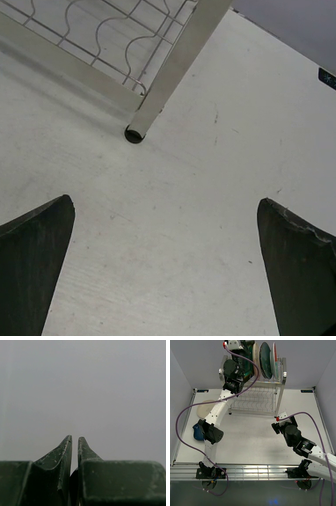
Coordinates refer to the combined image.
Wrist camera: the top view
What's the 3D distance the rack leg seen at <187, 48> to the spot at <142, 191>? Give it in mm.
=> About 161 millimeters.
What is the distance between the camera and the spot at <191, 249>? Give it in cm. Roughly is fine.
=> About 37 centimeters.
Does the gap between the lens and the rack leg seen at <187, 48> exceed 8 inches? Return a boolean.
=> True
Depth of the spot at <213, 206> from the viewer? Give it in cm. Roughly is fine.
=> About 40 centimeters.
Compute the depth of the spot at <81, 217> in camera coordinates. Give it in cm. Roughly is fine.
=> About 34 centimeters.
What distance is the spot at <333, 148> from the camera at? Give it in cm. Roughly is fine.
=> About 53 centimeters.
